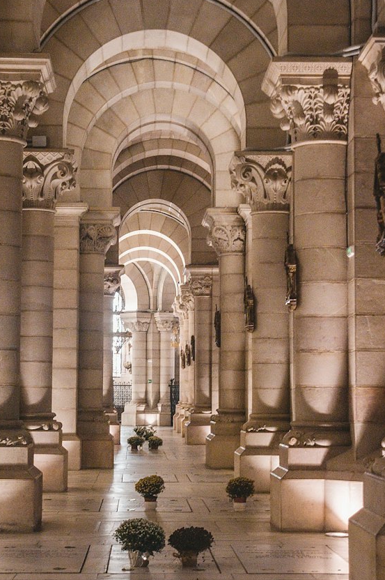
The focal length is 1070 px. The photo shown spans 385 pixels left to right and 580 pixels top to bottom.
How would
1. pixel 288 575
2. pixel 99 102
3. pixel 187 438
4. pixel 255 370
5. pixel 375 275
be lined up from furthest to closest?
pixel 187 438
pixel 99 102
pixel 255 370
pixel 375 275
pixel 288 575

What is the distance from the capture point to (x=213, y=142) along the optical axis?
101 feet

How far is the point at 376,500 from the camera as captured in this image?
35.6ft

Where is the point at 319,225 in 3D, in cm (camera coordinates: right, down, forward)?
(210, -106, 1764)

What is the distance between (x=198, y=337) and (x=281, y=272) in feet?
59.5

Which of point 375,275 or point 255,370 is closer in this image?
point 375,275

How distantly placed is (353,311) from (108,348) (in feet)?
74.0

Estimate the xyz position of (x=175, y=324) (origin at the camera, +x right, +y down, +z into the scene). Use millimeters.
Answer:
(-958, 1973, 61253)

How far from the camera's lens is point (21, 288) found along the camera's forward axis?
21.2 metres

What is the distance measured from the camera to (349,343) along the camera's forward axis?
17.3 meters

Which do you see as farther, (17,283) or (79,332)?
(79,332)

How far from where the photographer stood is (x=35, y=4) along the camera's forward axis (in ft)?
57.1

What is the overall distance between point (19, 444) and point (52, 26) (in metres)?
10.0

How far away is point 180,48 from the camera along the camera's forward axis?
82.1 ft

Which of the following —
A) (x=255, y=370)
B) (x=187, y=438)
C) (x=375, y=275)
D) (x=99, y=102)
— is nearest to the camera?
(x=375, y=275)

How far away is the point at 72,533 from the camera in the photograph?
53.7 feet

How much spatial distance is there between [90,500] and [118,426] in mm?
18249

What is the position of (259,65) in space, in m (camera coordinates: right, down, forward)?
(1.45, -4.86, 23.26)

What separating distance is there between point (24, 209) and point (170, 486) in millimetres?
6953

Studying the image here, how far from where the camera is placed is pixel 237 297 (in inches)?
1150

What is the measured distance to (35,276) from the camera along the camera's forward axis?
21633mm

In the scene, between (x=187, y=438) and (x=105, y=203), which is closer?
(x=105, y=203)

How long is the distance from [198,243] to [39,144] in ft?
61.7
